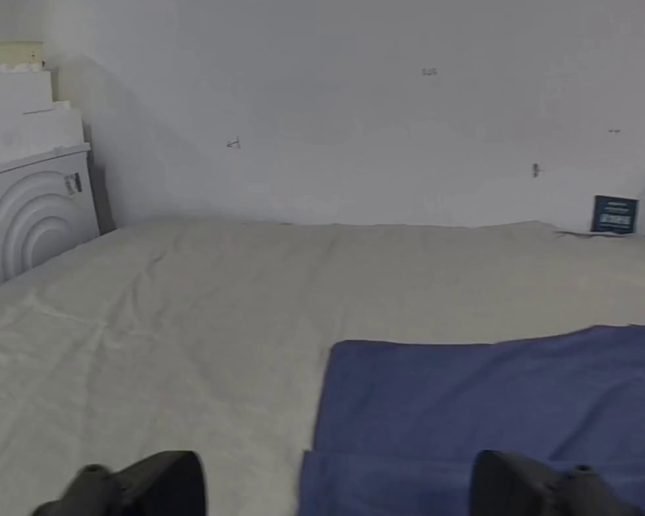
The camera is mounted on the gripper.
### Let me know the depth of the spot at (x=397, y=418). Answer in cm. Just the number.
34.9

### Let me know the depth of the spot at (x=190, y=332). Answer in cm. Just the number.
53.4

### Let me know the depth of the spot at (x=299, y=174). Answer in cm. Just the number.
119.5

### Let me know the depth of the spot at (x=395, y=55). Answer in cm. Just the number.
100.2

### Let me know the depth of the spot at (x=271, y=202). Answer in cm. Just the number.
124.8

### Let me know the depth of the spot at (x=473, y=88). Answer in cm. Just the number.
97.7

